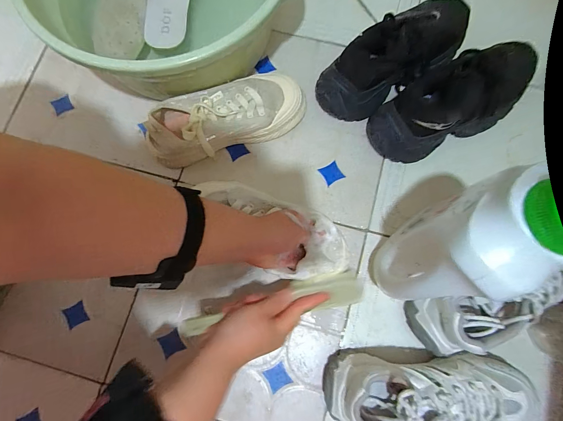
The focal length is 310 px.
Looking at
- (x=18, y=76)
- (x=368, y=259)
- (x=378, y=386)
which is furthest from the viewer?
(x=18, y=76)

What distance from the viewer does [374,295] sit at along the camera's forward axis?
444 mm

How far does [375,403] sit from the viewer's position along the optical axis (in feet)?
1.270

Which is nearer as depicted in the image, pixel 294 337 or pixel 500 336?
pixel 500 336

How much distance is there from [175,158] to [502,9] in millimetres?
612

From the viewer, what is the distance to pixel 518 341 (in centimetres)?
43.6

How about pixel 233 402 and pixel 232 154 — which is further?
pixel 232 154

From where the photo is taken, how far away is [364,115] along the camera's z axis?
489 millimetres

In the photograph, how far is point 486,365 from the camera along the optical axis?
379mm

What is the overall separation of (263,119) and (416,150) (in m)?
0.230

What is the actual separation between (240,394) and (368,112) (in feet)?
1.495

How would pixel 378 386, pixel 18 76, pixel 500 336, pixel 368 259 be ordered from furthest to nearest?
pixel 18 76 → pixel 368 259 → pixel 378 386 → pixel 500 336

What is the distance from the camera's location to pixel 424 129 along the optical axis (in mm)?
415

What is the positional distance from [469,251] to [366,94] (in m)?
0.290

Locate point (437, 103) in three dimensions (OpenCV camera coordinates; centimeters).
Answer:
(20.3, -14.0, 40.0)

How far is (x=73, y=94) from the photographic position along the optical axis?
511 mm

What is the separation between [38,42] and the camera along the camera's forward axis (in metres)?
0.530

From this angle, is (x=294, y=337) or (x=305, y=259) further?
(x=294, y=337)

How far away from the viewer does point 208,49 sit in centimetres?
35.6

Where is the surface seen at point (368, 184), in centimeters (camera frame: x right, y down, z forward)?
(13.4, -4.0, 47.1)

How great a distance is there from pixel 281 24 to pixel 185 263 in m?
0.456

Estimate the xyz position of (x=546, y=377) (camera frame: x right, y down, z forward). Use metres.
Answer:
(0.357, 0.225, 0.413)

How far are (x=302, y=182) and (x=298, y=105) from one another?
4.53 inches
